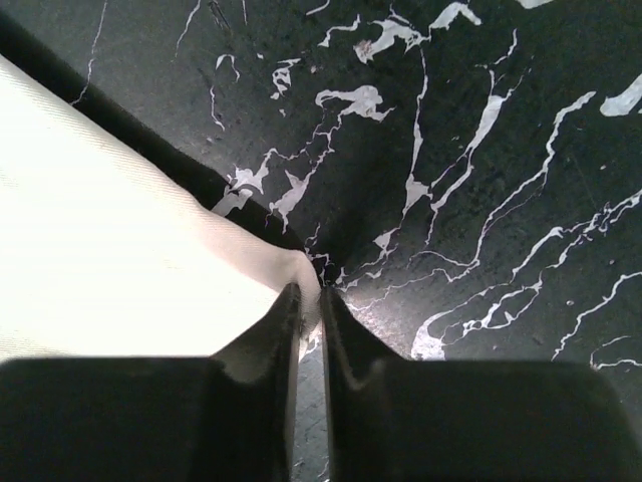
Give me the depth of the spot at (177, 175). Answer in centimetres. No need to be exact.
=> 14 centimetres
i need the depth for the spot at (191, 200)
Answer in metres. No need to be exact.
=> 0.14 metres
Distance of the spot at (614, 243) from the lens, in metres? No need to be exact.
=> 0.14 metres
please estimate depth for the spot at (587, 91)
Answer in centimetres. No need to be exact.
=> 12 centimetres
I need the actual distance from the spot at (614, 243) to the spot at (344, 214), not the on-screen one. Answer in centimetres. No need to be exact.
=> 10 centimetres
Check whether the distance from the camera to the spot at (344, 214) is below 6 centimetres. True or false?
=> false
